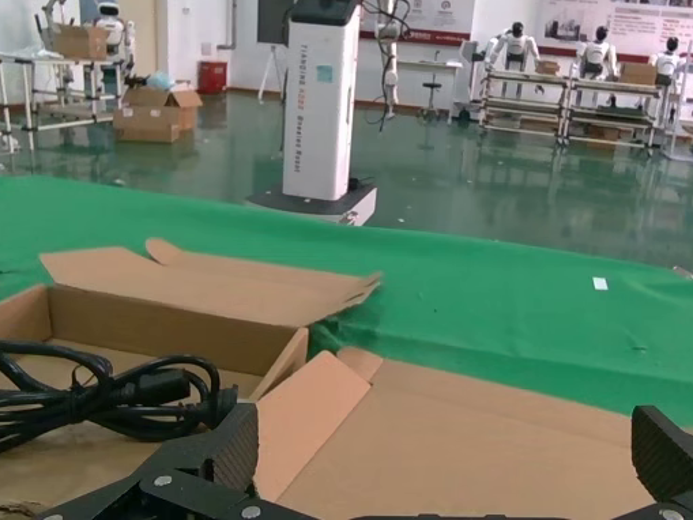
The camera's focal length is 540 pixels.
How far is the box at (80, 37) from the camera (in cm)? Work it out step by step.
True size ~ 28.8 cm
Edges: (79, 58), (81, 26)
Size in pixels = sqrt((81 - 79)**2 + (58 - 26)**2) = 32 px
Distance = focal length * true size / size in pixels = 540 * 28.8 / 32 = 486.0 cm
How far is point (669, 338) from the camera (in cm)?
56.1
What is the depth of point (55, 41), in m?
4.824
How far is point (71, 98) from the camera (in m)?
5.127
